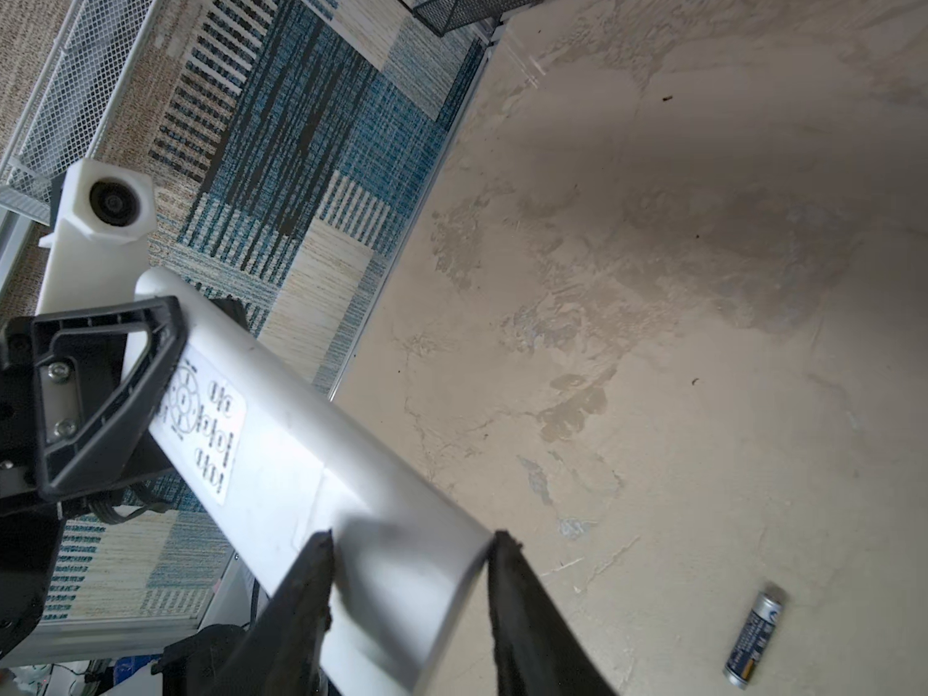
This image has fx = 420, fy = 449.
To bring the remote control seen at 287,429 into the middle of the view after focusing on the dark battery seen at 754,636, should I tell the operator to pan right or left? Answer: Left
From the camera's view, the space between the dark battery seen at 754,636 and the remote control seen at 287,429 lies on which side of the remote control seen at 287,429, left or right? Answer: Right
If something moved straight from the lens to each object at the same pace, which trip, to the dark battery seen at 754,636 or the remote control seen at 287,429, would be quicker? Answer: The remote control
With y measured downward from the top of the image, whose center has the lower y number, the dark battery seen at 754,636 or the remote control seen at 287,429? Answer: The remote control
